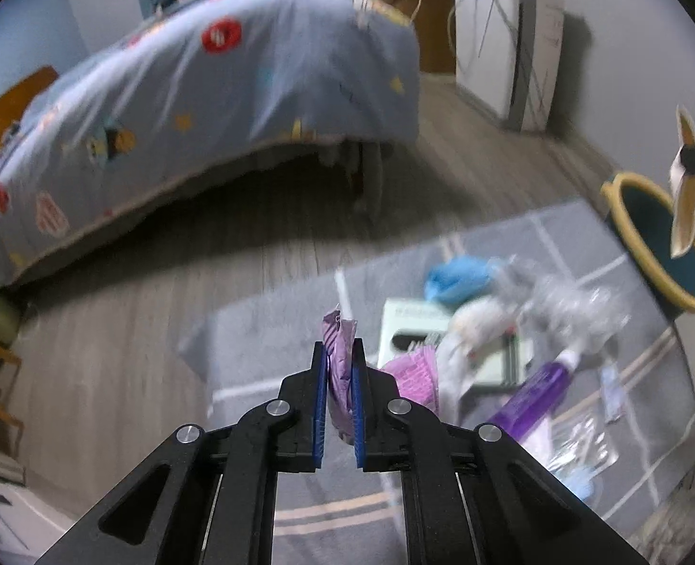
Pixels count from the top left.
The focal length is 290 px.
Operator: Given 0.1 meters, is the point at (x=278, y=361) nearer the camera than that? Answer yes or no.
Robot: no
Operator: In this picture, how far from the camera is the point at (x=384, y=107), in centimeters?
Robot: 46.5 centimeters
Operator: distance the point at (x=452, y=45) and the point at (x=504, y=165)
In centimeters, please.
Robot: 77.0 centimeters
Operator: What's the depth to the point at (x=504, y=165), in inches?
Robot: 28.6 inches
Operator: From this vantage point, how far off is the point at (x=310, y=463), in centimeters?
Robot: 6.4 centimeters
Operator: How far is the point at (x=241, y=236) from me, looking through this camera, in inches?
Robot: 26.8 inches
